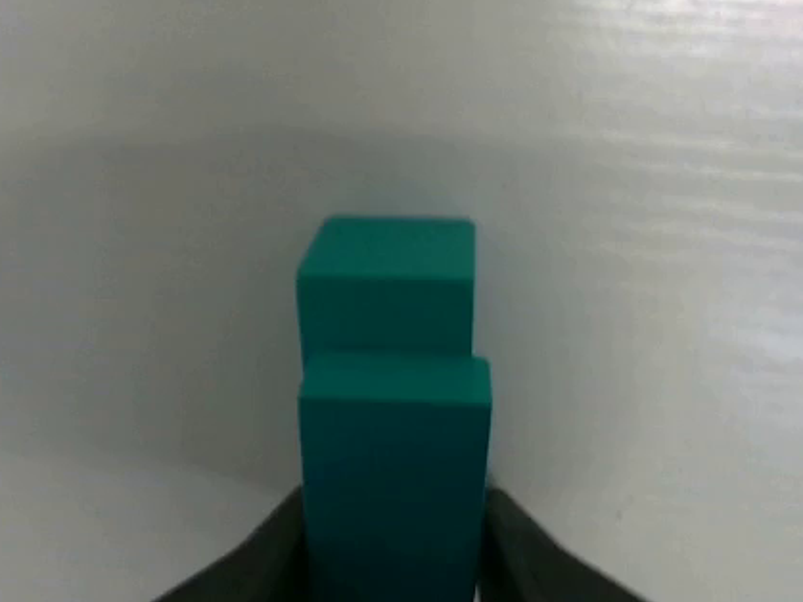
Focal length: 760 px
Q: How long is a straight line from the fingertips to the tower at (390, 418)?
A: 5.2 cm
